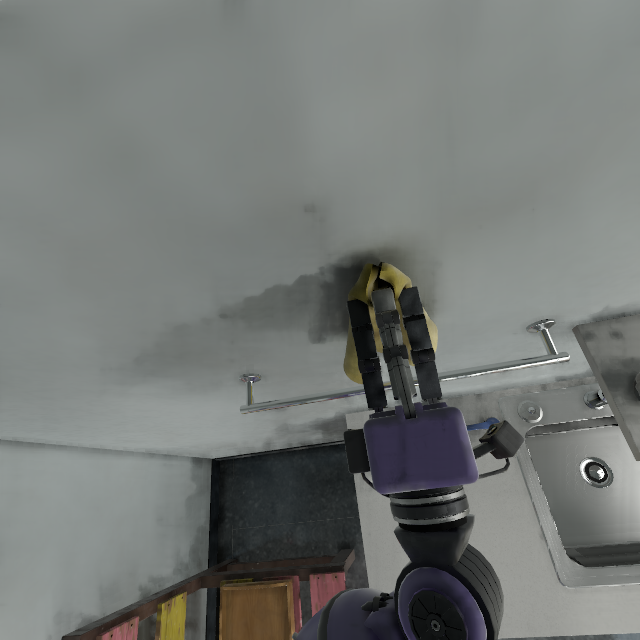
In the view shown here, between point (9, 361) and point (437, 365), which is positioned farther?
point (437, 365)

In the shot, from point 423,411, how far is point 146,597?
5.256 feet

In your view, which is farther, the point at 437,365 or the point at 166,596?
the point at 166,596

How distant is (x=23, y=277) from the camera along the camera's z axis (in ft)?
1.118

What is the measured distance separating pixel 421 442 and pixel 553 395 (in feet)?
3.323

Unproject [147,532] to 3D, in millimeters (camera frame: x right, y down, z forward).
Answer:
(-746, 919, 1444)

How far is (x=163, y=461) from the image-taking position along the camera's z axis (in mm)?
1626

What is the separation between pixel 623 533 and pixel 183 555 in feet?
5.814

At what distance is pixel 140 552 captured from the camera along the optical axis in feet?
4.552

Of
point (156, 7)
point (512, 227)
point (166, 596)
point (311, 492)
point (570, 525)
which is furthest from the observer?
point (311, 492)

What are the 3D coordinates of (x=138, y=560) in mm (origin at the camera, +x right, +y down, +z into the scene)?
(-745, 987, 1370)

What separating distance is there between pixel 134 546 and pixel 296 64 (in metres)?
1.754

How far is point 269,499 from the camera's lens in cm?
194.9

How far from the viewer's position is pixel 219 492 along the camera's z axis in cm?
203.1

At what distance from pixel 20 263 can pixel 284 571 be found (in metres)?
1.624

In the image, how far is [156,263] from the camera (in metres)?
0.343

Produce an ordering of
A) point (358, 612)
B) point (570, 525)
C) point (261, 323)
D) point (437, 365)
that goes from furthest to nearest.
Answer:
point (570, 525) > point (437, 365) > point (261, 323) > point (358, 612)

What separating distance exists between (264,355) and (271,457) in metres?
1.650

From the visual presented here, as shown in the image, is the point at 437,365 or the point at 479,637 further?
the point at 437,365

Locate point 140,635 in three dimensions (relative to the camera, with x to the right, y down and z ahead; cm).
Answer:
(-70.4, 123.8, 130.9)

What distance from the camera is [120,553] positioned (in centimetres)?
129.5

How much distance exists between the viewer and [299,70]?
19.9 centimetres

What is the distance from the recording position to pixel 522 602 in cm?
85.5
